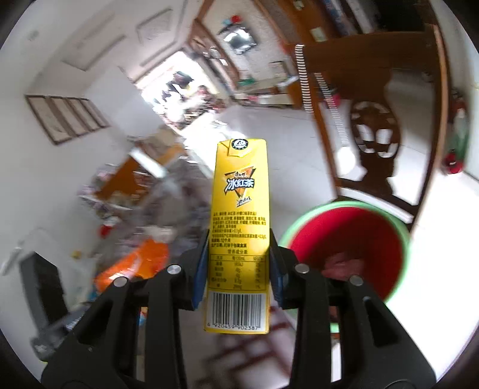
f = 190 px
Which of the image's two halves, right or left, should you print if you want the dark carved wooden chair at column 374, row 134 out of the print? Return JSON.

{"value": "left"}

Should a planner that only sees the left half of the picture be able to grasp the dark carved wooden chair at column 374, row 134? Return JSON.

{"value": "no"}

